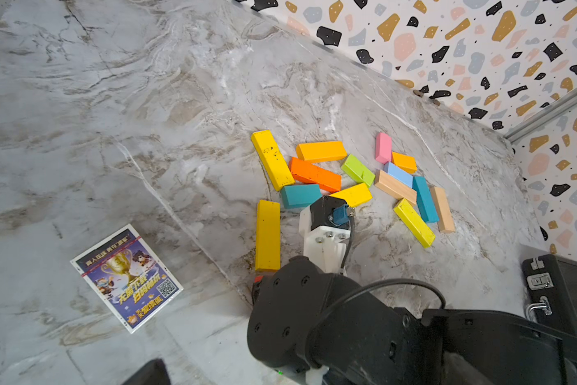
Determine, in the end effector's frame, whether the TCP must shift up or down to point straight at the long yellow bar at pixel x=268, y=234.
Down.
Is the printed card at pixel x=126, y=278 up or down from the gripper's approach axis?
Down.
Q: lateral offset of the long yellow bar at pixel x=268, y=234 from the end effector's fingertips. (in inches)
Left 1.8 inches.
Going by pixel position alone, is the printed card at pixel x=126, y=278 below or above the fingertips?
Above.
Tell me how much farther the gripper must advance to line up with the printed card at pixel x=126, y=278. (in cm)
16.0 centimetres.
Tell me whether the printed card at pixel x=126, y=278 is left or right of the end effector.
Left.
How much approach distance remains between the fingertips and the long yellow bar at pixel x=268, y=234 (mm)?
253 millimetres.
